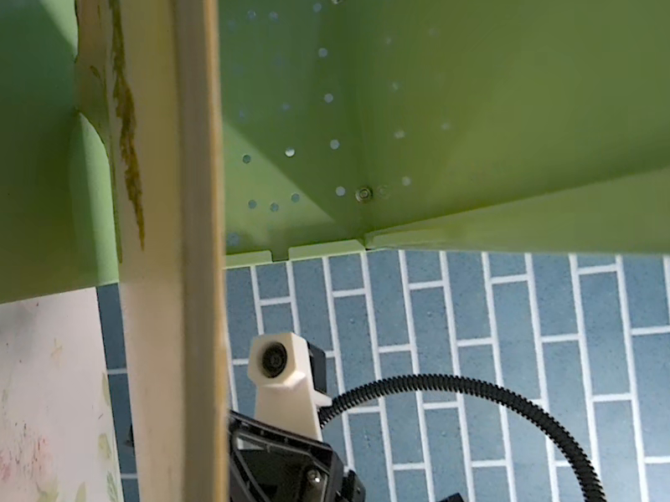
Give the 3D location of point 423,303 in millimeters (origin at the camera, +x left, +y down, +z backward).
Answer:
(-86, 54, -674)

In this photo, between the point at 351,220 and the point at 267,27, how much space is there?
0.14 metres

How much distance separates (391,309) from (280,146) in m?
0.32

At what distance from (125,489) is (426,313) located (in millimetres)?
407

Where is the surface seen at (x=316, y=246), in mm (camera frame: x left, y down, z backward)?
(16, -2, -387)

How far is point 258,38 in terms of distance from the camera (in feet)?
1.27

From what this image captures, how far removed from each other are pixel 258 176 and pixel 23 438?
26.0 cm

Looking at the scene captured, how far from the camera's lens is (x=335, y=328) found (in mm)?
672

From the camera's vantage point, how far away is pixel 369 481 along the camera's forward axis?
69.2cm

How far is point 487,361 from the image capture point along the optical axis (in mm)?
684

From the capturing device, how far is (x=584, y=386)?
27.20 inches

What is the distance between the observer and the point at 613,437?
697 millimetres

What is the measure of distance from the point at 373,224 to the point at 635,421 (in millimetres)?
442

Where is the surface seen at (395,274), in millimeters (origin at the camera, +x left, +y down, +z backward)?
(-57, 25, -670)

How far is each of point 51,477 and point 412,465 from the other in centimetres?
40.6

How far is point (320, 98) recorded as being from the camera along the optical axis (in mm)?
393

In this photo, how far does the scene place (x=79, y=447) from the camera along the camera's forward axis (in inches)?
19.67

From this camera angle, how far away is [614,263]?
679 millimetres
